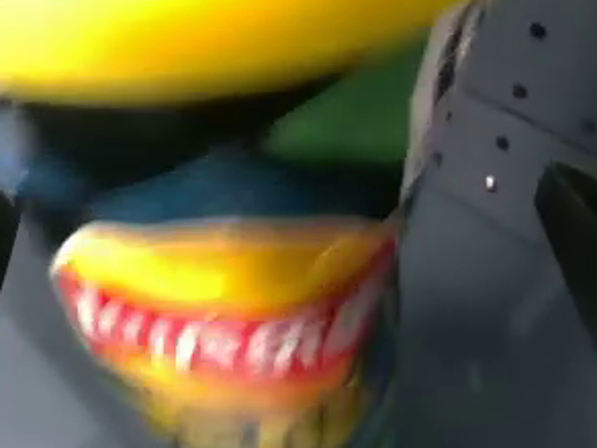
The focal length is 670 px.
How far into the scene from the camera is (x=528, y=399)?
0.801 ft

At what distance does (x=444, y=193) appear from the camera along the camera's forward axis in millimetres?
295

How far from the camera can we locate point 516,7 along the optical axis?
216mm

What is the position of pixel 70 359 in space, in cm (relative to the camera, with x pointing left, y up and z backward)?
(9.0, -5.3, -25.8)

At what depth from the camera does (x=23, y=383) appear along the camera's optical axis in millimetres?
252

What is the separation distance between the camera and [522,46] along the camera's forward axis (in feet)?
0.736

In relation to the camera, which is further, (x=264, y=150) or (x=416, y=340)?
(x=416, y=340)

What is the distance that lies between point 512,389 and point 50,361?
0.567ft

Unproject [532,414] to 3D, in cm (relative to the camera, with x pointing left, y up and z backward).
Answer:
(-8.0, -6.5, -24.2)

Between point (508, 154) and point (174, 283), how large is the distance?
0.197 metres

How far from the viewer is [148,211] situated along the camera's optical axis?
8.2 cm

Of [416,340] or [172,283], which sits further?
[416,340]

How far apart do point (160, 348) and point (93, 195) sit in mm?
27

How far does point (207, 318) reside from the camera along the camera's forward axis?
0.092 m

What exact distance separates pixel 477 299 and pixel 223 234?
19.9 centimetres

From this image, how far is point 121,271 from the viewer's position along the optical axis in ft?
0.290

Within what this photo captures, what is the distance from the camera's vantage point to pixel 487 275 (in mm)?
272

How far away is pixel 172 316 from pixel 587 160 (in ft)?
0.608

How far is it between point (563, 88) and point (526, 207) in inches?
2.25

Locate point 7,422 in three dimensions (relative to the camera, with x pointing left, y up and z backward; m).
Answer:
(0.109, -0.074, -0.243)
